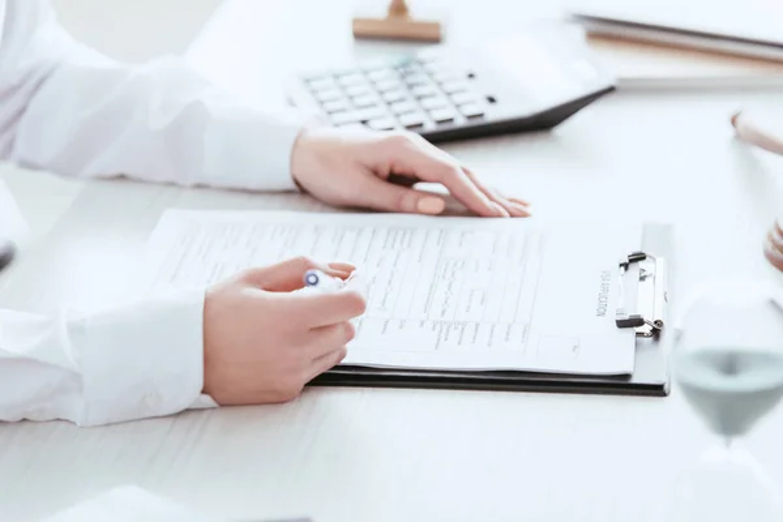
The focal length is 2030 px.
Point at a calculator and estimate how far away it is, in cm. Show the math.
Location: (460, 88)
Endpoints: (290, 101), (614, 80)
Span in the image = sqrt((614 - 290)^2 + (101 - 80)^2) = 325 px
True span: about 21.2 cm
Depth = focal length * true span / span in the image = 2030 * 21.2 / 325 = 132.4 cm
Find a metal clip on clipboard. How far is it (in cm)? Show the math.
Location: (645, 294)
Endpoints: (642, 336), (644, 252)
Span in the image = sqrt((644 - 642)^2 + (336 - 252)^2) = 84 px
True span: about 4.5 cm
Depth = focal length * true span / span in the image = 2030 * 4.5 / 84 = 108.8 cm
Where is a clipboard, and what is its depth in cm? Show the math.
Location: (628, 313)
Endpoints: (309, 384), (667, 311)
Span in the image = sqrt((667 - 309)^2 + (384 - 311)^2) = 365 px
True span: about 18.9 cm
Depth = focal length * true span / span in the image = 2030 * 18.9 / 365 = 105.1 cm
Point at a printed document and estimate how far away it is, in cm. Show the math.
Location: (433, 285)
Endpoints: (152, 238), (633, 332)
Span in the image = sqrt((633 - 152)^2 + (332 - 238)^2) = 490 px
True span: about 26.9 cm
Depth = focal length * true span / span in the image = 2030 * 26.9 / 490 = 111.4 cm
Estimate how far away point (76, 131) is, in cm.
130.1
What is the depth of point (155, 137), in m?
1.28
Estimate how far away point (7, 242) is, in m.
1.20
